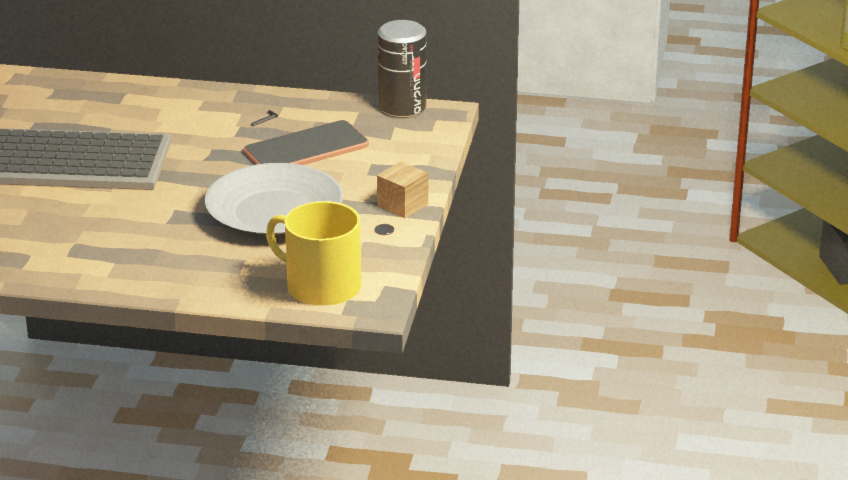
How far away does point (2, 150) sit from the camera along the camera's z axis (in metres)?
2.845

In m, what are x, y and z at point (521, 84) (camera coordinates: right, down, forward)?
(0.208, -0.331, 4.551)

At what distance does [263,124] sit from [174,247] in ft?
1.093

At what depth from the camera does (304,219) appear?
8.479 ft

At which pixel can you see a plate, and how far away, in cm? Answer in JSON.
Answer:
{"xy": [267, 194], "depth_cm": 277.0}

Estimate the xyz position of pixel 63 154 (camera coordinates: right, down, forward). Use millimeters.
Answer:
(-479, -113, 2835)

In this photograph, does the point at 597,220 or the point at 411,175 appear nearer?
the point at 411,175

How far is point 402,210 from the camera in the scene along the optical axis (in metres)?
2.723

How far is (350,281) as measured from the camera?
2554 mm

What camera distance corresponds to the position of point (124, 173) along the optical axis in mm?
2792

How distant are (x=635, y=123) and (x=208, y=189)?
1.857 meters

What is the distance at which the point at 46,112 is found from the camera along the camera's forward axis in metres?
2.971

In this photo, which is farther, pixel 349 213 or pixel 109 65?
pixel 109 65

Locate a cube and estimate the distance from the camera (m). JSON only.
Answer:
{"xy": [402, 189], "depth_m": 2.706}

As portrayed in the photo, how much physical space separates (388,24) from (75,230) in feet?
1.752

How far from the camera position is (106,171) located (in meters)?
2.802

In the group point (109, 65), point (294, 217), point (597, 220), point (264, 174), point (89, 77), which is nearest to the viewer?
point (294, 217)

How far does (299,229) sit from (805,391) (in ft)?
4.413

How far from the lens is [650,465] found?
3460mm
